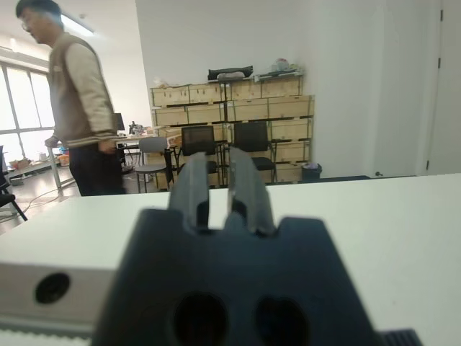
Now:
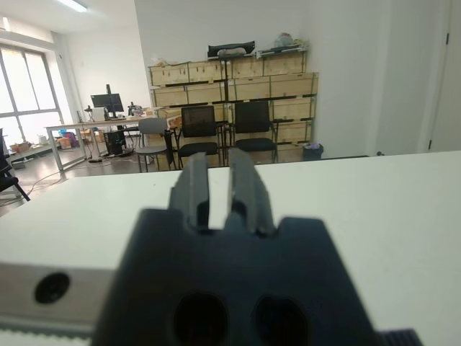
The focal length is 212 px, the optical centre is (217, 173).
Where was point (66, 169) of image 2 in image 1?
[64, 186]
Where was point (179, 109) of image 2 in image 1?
[179, 128]
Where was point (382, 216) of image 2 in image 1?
[385, 241]
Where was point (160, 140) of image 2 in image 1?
[159, 159]
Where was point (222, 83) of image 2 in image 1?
[221, 104]
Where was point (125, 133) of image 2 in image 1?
[125, 151]
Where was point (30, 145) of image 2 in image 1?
[30, 161]
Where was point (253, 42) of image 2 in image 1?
[251, 67]
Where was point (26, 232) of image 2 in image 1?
[19, 254]
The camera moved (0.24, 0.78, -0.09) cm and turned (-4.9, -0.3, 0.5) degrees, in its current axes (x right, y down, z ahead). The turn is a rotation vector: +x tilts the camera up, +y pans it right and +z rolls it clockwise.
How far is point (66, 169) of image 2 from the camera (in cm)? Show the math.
Same point in image 1: (64, 186)
Lens distortion: small
Corrected for the turn = (64, 186) rotated by (4.9, 0.3, -0.5) degrees = (66, 169)
Disparity in x = 66 - 66 = 0 px, too small to triangulate
Estimated depth ~ 353.4 cm
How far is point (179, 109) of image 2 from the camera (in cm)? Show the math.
Same point in image 1: (179, 128)
Lens distortion: small
Corrected for the turn = (179, 128) rotated by (4.9, 0.3, -0.5) degrees = (179, 109)
Disparity in x = 179 - 179 = 0 px, too small to triangulate
Estimated depth ~ 305.5 cm
